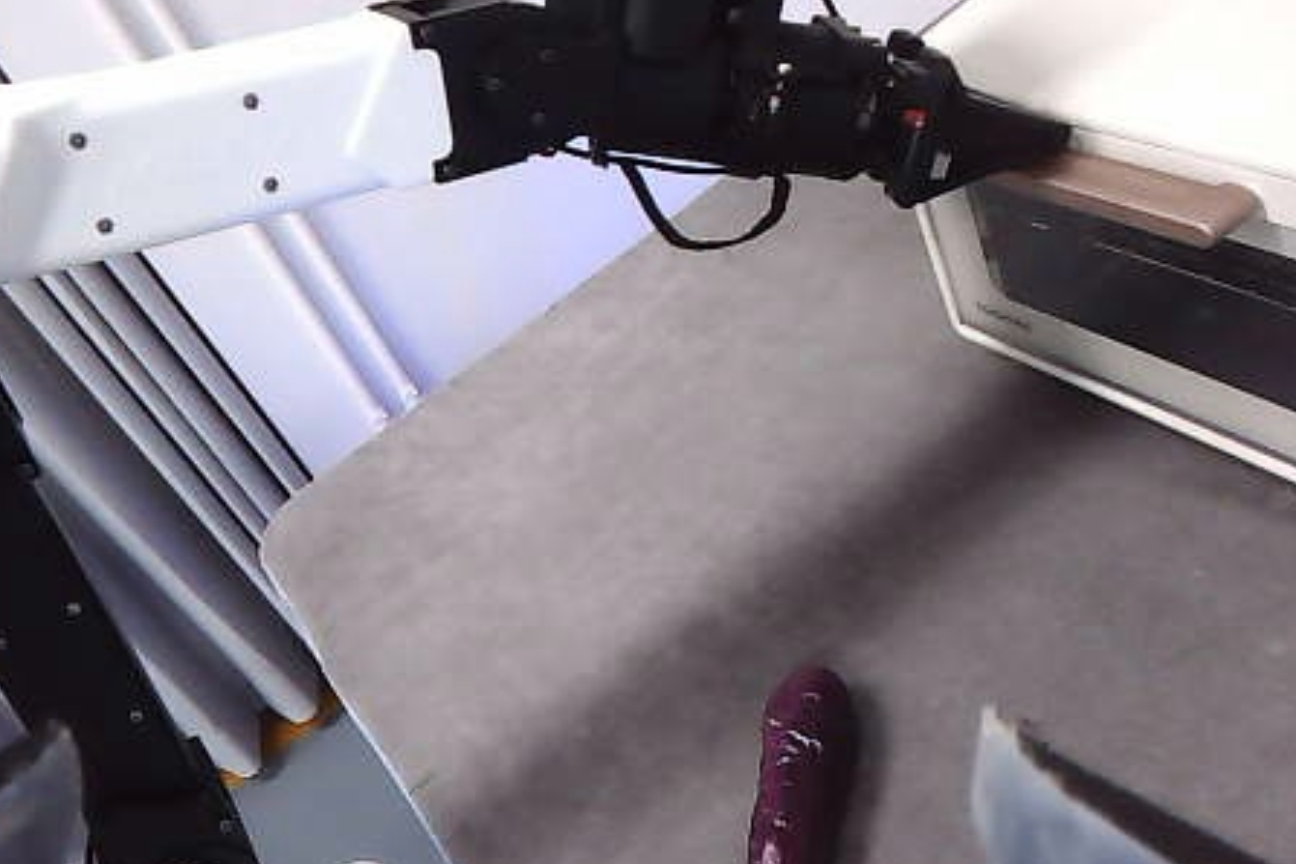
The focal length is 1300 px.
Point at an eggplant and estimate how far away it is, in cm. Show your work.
Location: (790, 836)
Edge pixels: (749, 842), (838, 854)
Size in pixels = √((838 − 749)² + (854 − 842)²) = 90 px
Actual size ≈ 4.1 cm
Depth = focal length × actual size ÷ size in pixels = 1300 × 4.1 ÷ 90 = 59.2 cm
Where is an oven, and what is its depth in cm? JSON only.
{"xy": [1248, 195], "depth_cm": 50.1}
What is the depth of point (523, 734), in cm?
72.3
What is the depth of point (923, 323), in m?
0.817
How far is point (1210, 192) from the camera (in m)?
0.510
